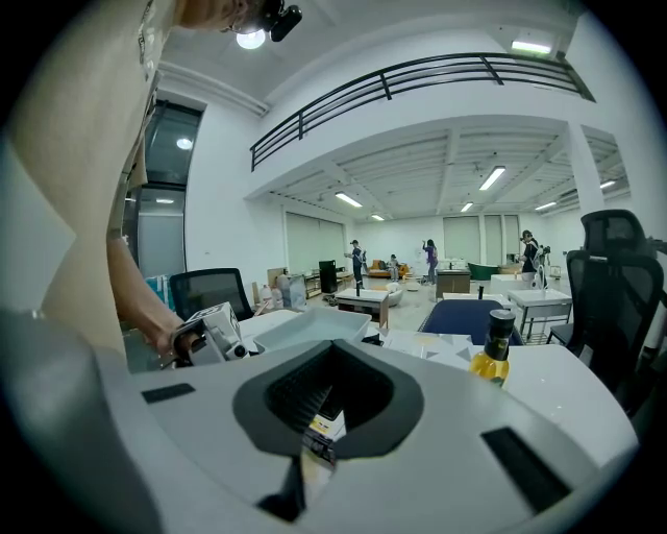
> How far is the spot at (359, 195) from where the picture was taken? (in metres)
4.02 m
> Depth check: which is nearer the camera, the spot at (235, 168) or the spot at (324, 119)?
The spot at (324, 119)
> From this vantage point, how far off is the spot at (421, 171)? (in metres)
2.67 m
